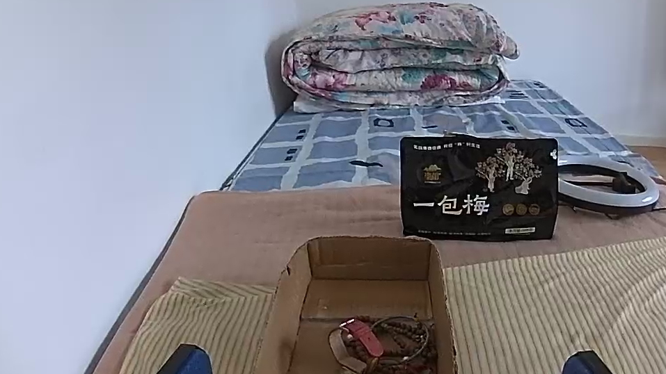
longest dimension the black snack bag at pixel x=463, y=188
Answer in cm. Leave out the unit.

23.2

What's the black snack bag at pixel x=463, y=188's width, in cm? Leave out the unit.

15.0

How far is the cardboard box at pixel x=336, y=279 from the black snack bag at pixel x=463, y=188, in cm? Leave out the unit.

22.5

